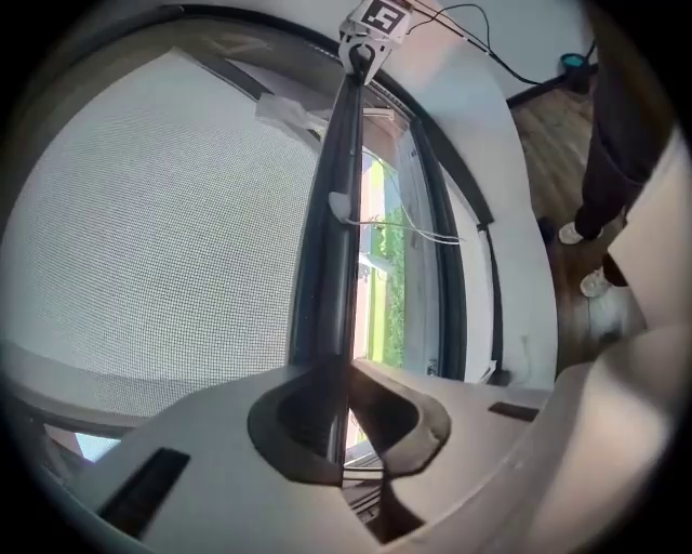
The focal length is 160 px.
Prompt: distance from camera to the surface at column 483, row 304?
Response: ~69.2 cm

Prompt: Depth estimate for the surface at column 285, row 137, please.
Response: ~38.6 cm

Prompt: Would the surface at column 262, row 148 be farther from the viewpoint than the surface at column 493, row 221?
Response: no

